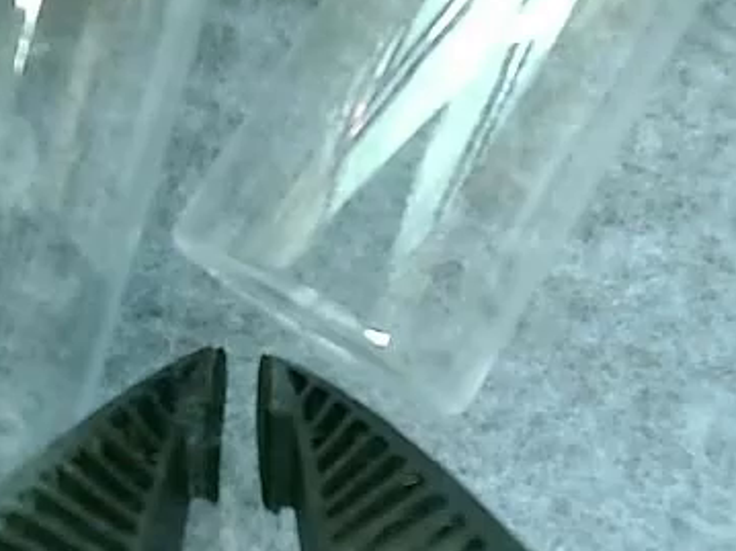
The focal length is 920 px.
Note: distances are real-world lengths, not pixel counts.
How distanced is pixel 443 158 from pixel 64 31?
0.059 meters

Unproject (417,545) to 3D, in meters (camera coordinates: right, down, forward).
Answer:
(0.005, 0.026, 0.092)

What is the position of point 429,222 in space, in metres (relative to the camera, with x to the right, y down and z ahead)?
(0.009, -0.008, 0.138)

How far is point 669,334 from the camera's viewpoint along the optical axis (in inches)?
5.66

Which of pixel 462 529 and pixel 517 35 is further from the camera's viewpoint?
pixel 517 35

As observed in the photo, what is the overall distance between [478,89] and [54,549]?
3.46 inches

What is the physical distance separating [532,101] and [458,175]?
0.016 m

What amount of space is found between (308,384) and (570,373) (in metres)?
0.046

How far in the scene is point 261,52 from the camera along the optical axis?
0.134 metres

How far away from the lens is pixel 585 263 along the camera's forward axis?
14.2 cm

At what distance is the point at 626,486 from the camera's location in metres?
0.142

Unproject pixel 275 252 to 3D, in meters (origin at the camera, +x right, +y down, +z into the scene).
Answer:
(-0.013, -0.003, 0.134)

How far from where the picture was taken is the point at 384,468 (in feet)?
0.337

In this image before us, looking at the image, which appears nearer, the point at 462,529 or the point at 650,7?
the point at 462,529

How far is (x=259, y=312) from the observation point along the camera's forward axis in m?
0.133

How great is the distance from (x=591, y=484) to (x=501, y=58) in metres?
0.065

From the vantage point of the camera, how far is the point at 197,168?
0.132 meters

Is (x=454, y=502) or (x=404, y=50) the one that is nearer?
(x=454, y=502)

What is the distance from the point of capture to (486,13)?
0.460 ft

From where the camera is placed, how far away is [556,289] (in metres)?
0.141

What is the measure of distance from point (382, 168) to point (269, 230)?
19mm
